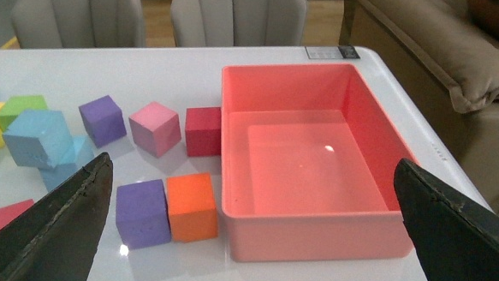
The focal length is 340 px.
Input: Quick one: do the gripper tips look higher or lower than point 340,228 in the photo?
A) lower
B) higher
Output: B)
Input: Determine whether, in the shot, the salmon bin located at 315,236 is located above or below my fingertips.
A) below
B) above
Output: A)
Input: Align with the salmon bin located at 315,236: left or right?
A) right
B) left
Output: A)
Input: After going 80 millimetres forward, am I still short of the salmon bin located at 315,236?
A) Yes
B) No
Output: A)
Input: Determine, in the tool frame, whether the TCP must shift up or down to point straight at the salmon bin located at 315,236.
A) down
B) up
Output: A)
